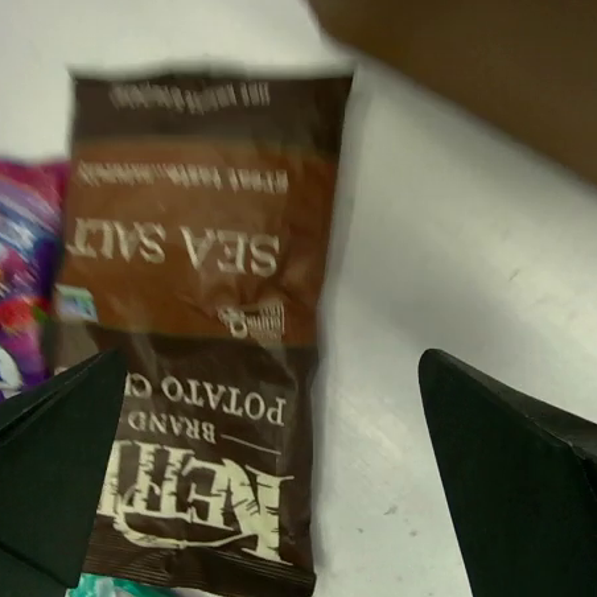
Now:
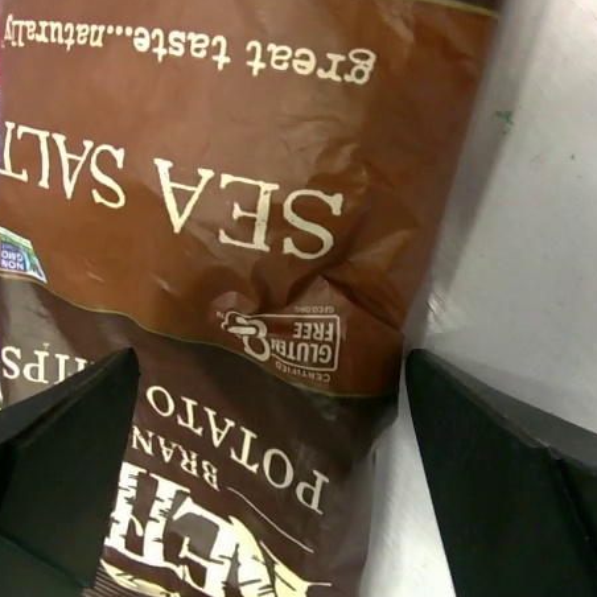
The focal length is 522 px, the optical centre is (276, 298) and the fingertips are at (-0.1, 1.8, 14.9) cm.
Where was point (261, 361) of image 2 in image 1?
[241, 337]
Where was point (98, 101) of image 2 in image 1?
[145, 203]
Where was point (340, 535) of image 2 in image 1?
[296, 438]
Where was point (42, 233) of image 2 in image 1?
[101, 284]
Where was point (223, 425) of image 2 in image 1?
[217, 391]
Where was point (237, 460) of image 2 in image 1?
[227, 411]
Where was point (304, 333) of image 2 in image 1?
[264, 314]
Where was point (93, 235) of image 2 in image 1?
[139, 279]
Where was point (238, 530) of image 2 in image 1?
[229, 467]
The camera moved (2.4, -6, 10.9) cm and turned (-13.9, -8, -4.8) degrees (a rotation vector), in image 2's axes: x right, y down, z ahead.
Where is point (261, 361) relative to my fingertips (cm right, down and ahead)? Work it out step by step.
Match in image 1: (241, 337)
Lens distortion: small
With the camera's turn undone = (241, 337) rotated by (13.9, 8, 4.8) degrees = (317, 209)
Shift in y = 209 - 361 = -152 px
Pixels from centre = 209 - 298 = -89 px
Depth = (focal length * move down - pixels from centre * move ahead) / shift = (522 * (-6) - (-89) * 10.9) / (-152) = (-3132 - (-970.1)) / (-152) = -2161.9 / (-152) = 14.2 cm
Right of the camera = (x - centre x) * depth / focal length = (261 - 276) * 14.2 / 522 = -0.4 cm
Down from the camera = (y - centre y) * depth / focal length = (361 - 298) * 14.2 / 522 = 1.7 cm
Offset = (right, down, depth) - fingertips = (-0.4, 1.7, 14.2) - (-0.1, 1.8, 14.9) = (-0.3, -0.1, -0.7) cm
Would the fingertips close on that exact spot? yes
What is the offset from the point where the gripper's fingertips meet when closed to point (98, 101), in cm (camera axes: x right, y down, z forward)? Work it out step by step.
Match in image 1: (145, 203)
Lens distortion: small
With the camera's turn undone = (145, 203) rotated by (13.9, 8, 4.8) degrees = (228, 59)
Shift in x = 228 - 98 = 130 px
Pixels from centre = 228 - 276 = -48 px
Depth = (focal length * move right - pixels from centre * move ahead) / shift = (522 * 2.4 - (-48) * 10.9) / 130 = (1252.8 - (-523.2)) / 130 = 1776 / 130 = 13.7 cm
Right of the camera = (x - centre x) * depth / focal length = (98 - 276) * 13.7 / 522 = -4.7 cm
Down from the camera = (y - centre y) * depth / focal length = (101 - 298) * 13.7 / 522 = -5.2 cm
Offset = (right, down, depth) - fingertips = (-4.7, -5.2, 13.7) - (-0.1, 1.8, 14.9) = (-4.6, -7.0, -1.2) cm
Would the fingertips close on that exact spot? no
